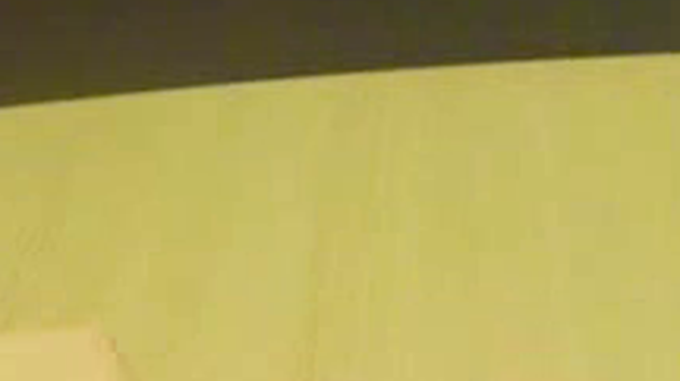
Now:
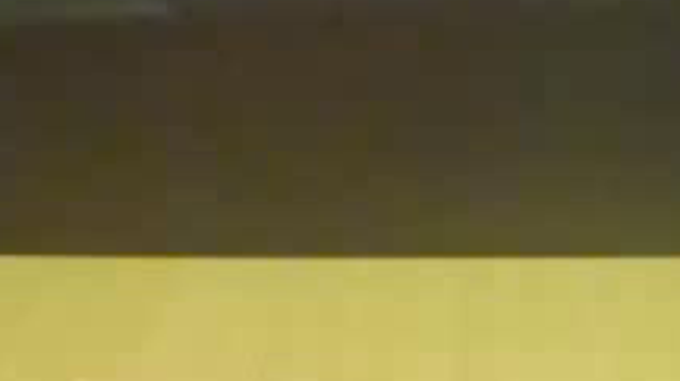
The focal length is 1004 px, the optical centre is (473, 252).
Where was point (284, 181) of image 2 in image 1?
out of view
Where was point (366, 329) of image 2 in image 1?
[169, 208]
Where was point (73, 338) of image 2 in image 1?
out of view
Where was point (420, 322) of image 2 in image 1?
[255, 191]
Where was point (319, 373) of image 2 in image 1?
[80, 293]
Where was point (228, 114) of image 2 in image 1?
out of view
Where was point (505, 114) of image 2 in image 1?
out of view
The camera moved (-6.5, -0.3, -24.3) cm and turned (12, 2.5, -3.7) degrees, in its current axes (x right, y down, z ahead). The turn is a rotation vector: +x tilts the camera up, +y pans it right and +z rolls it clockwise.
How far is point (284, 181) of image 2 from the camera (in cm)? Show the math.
In image 1: out of view, so can't triangulate
Estimated depth ≈ 64.5 cm
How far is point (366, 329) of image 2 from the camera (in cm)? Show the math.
In image 1: (169, 208)
Lens distortion: too large to triangulate
Estimated depth ≈ 59.2 cm
